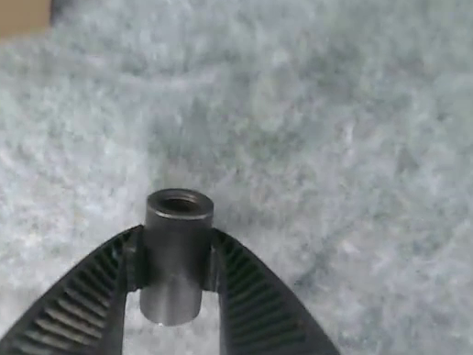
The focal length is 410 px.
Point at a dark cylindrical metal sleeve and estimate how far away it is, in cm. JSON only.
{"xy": [180, 214], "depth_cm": 10.9}
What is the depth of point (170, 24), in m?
0.11
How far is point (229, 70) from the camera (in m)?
0.11
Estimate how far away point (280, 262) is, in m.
0.13
